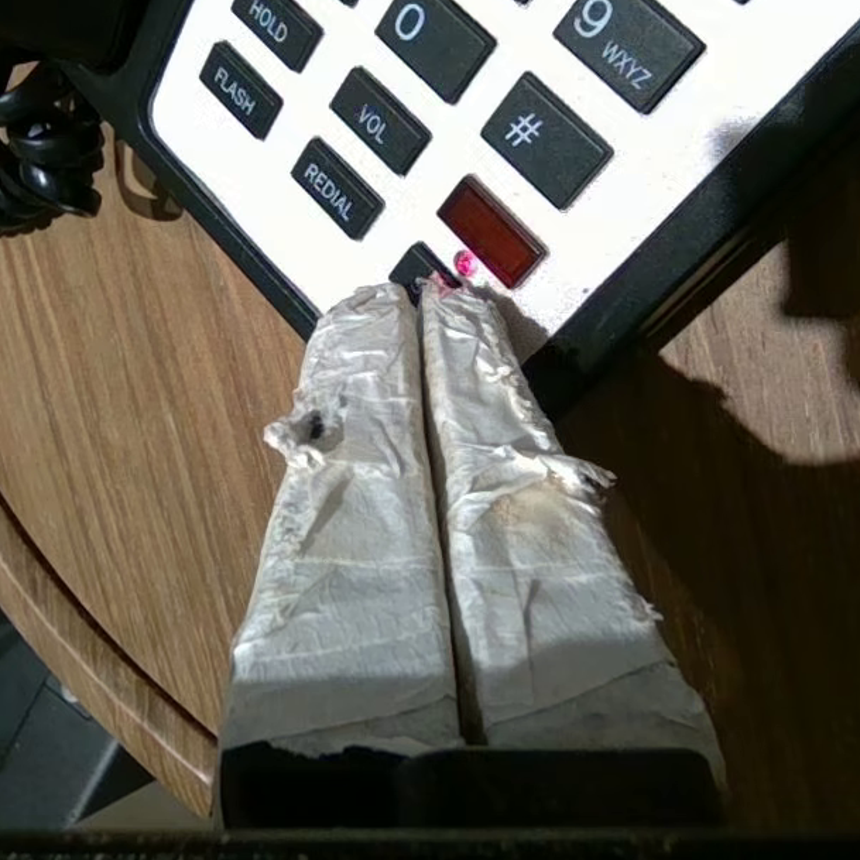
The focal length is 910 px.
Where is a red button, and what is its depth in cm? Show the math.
Location: (478, 219)
Opposite edges: (452, 195), (529, 272)
Apparent size = sqrt((529 - 452)^2 + (272 - 195)^2) = 109 px
Actual size: about 1.4 cm
Distance = focal length * actual size / apparent size = 910 * 1.4 / 109 = 11.7 cm
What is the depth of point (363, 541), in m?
0.083
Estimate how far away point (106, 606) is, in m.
0.225
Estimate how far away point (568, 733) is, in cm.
6.8
